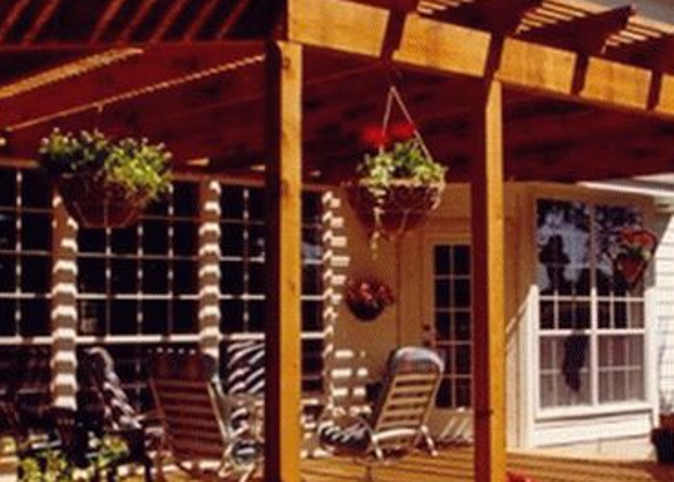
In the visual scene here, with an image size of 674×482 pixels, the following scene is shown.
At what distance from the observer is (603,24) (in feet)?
19.1

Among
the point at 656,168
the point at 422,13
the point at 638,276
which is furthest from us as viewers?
the point at 638,276

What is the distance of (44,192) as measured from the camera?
369 inches

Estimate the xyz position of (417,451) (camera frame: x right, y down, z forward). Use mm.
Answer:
(790, 2071, 11206)

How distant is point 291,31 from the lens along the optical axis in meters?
4.68

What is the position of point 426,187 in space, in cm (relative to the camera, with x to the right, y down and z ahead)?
(43, -26, 554)

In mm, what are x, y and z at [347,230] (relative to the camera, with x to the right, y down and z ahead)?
(109, -98, 11547)

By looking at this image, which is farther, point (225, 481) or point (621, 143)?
point (621, 143)

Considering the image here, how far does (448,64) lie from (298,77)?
0.98m

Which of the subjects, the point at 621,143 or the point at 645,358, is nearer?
the point at 621,143

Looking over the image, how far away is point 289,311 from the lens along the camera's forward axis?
455 cm

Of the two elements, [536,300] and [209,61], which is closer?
[209,61]

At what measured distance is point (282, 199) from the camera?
15.0ft

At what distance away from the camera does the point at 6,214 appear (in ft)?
29.8

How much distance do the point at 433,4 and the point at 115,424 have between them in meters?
3.72

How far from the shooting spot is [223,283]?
1051 cm

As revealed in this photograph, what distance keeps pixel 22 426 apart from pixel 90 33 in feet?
14.0

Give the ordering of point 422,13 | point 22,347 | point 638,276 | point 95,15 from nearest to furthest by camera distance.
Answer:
1. point 95,15
2. point 422,13
3. point 22,347
4. point 638,276

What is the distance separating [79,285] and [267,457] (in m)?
5.30

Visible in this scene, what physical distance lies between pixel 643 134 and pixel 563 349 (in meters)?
4.01

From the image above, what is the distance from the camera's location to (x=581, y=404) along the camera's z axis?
12.7 metres

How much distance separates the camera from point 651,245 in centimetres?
1276

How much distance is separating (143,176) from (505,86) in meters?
1.87
